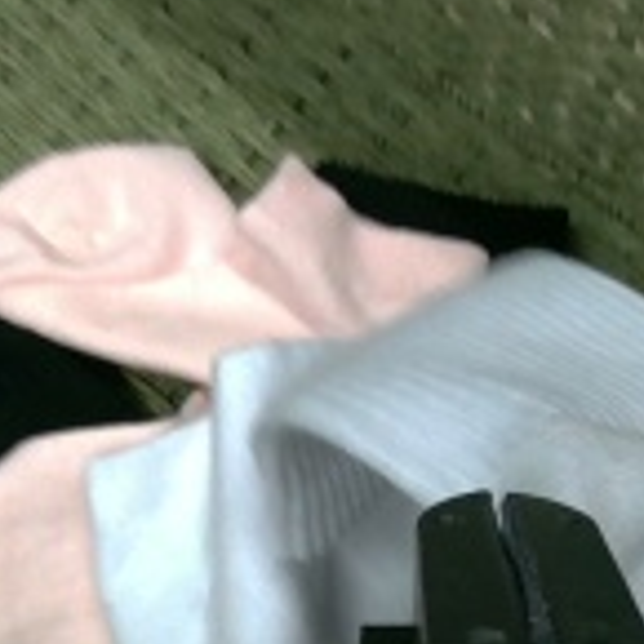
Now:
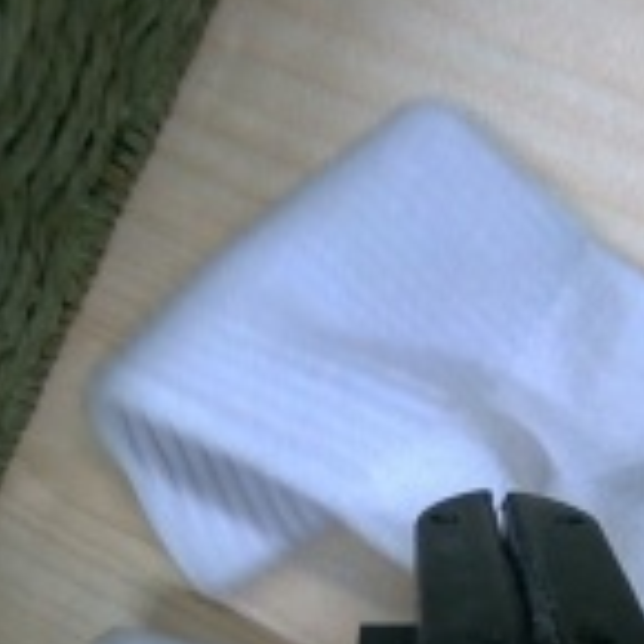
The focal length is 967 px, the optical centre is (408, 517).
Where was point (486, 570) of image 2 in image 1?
on the gripper
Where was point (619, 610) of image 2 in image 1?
on the gripper
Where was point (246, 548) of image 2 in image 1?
out of view
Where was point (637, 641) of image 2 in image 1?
on the gripper
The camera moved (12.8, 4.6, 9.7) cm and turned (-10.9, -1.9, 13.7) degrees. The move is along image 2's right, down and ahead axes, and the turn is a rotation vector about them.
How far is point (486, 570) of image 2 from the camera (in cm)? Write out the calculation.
Match in image 1: it moves with the camera, so can't triangulate
Depth by eye: about 9.6 cm
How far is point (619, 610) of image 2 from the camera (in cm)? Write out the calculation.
Match in image 1: it moves with the camera, so can't triangulate
Depth by eye: about 8.7 cm
